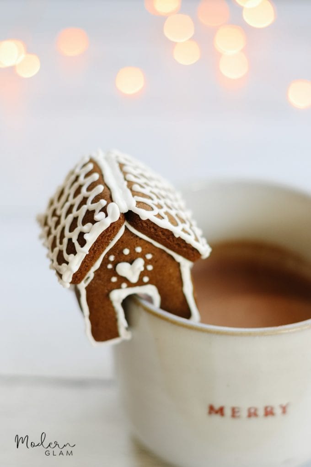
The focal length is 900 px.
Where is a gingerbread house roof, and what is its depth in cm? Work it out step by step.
Location: (106, 210)
Opposite edges: (42, 227), (177, 193)
Span in the image = sqrt((177 - 42)^2 + (227 - 193)^2) = 139 px
True span ≈ 4.6 cm
Depth = focal length * true span / span in the image = 900 * 4.6 / 139 = 29.8 cm
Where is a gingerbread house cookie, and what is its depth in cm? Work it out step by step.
Location: (120, 241)
Opposite edges: (84, 158), (169, 312)
Span in the image = sqrt((169 - 84)^2 + (312 - 158)^2) = 176 px
True span ≈ 5.8 cm
Depth = focal length * true span / span in the image = 900 * 5.8 / 176 = 29.7 cm
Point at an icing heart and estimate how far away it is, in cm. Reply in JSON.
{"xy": [131, 270], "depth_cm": 29.4}
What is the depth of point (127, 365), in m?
0.318
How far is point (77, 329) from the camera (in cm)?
41.4
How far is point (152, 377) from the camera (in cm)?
30.8
